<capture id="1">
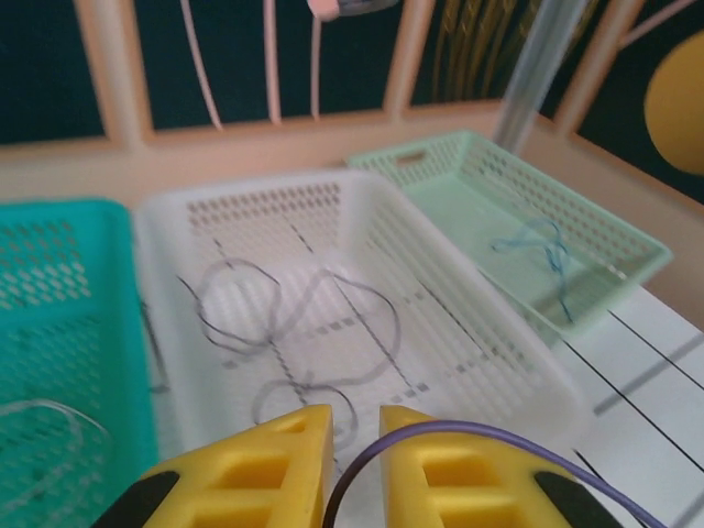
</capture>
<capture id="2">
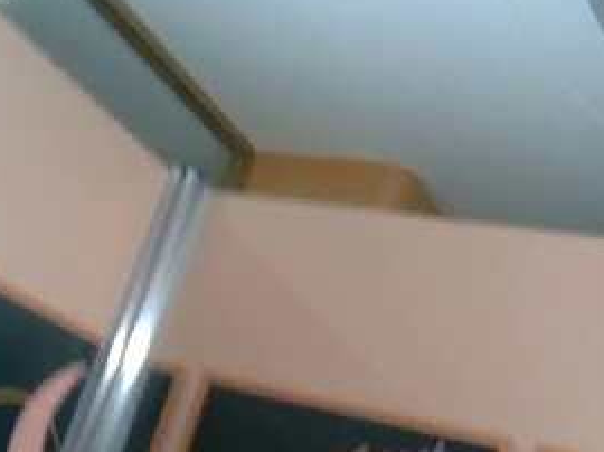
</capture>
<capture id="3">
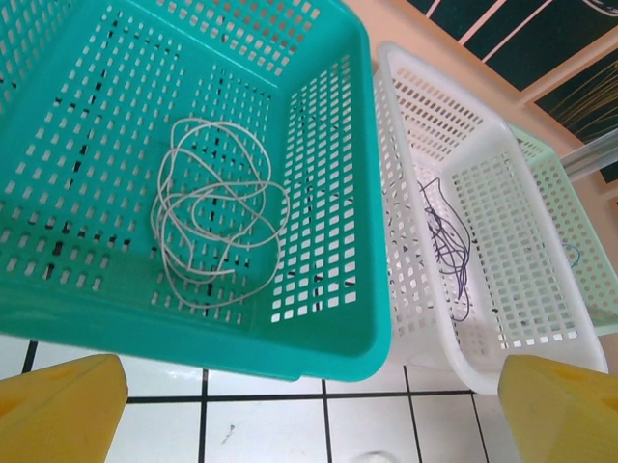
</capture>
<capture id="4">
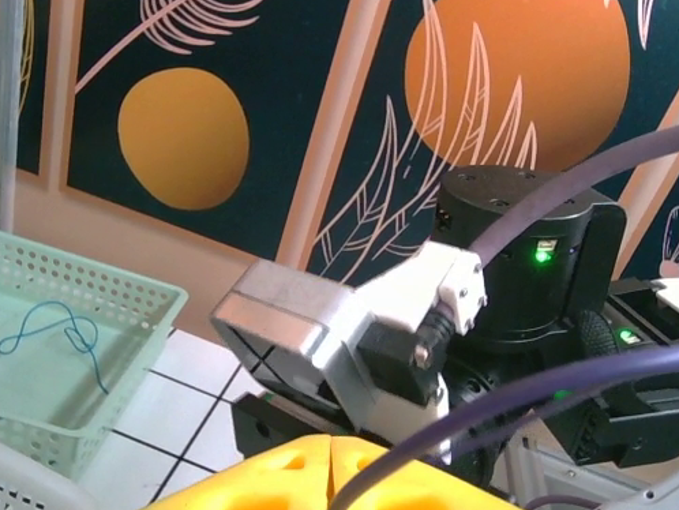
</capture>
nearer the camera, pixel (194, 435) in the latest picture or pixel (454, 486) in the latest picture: pixel (454, 486) in the latest picture
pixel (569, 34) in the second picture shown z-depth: 232.3 centimetres
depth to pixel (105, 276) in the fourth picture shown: 62.4 centimetres
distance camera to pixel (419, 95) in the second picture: 283.1 centimetres
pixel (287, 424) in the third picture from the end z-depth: 83.9 centimetres
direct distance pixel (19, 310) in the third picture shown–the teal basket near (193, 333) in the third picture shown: 5.9 centimetres
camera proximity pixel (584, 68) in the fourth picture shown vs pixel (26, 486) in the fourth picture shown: pixel (26, 486) in the fourth picture shown
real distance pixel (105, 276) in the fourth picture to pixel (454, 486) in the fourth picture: 62.3 centimetres
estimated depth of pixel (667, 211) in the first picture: 59.5 centimetres
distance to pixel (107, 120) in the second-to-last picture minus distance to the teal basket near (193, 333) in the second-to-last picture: 13.0 centimetres
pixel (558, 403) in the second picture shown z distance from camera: 74.1 centimetres
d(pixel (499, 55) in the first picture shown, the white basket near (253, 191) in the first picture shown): 46.0 centimetres
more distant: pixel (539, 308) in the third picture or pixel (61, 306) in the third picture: pixel (539, 308) in the third picture
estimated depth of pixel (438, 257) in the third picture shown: 46.4 centimetres
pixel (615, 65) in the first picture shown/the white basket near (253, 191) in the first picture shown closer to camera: the white basket near (253, 191) in the first picture shown
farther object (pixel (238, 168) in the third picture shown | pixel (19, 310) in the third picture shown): pixel (238, 168) in the third picture shown
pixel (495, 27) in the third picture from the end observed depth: 240.1 centimetres
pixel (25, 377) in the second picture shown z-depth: 83.6 centimetres
